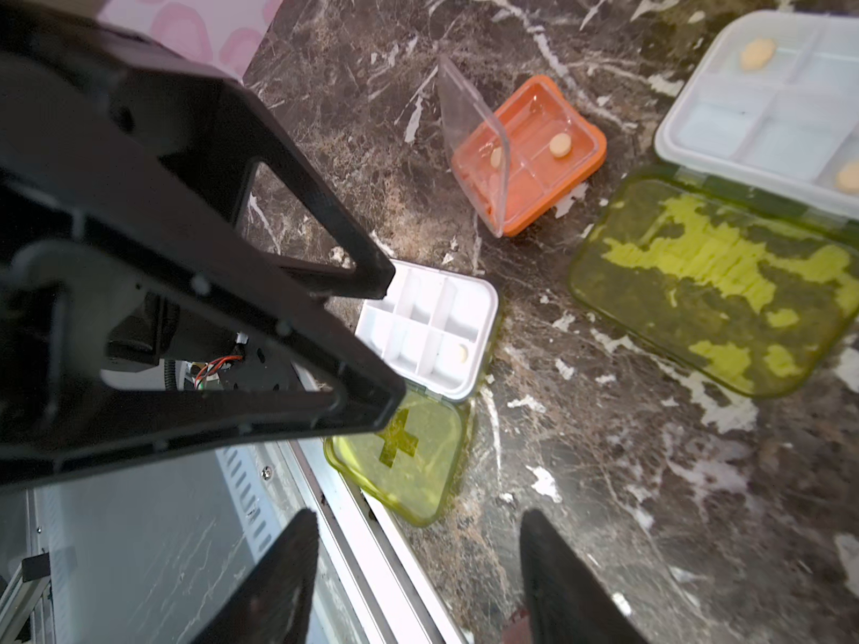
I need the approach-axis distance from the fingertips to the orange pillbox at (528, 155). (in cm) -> 16.4
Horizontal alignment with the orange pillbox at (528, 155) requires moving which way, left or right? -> right
